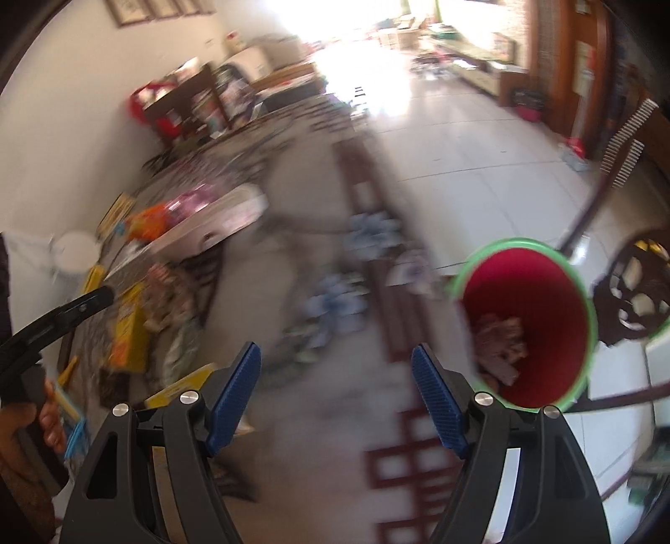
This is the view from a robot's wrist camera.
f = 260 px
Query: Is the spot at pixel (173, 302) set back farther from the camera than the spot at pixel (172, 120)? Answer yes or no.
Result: no
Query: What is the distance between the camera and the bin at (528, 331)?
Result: Its depth is about 390 mm.
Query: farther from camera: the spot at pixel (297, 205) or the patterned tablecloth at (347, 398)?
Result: That's the spot at pixel (297, 205).
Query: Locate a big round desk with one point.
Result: I can't spot any big round desk.
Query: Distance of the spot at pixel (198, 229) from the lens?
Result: Somewhere near 299 mm.
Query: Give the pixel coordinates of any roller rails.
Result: I can't tell, because I don't see any roller rails.
